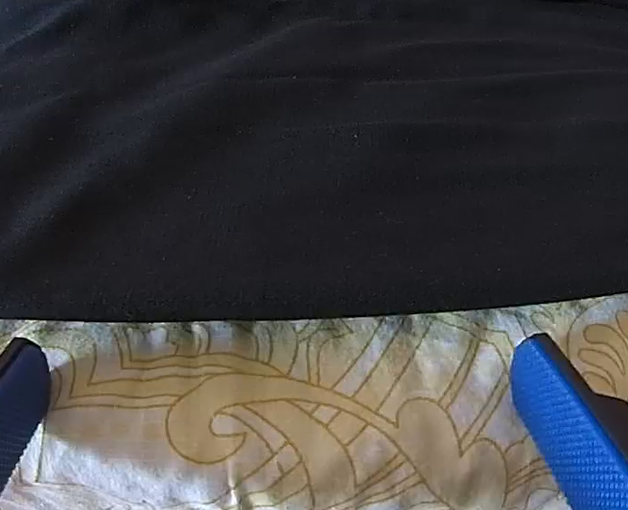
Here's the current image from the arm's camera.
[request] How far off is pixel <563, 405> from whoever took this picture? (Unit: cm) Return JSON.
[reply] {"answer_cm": 9.1}
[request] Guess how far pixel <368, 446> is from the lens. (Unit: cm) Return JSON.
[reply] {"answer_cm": 10.9}
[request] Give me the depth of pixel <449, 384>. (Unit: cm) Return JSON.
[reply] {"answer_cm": 11.5}
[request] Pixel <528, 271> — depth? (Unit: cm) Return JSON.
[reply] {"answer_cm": 12.5}
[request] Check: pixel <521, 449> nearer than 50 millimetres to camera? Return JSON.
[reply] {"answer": false}
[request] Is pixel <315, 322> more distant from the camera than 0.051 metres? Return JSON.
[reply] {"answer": true}
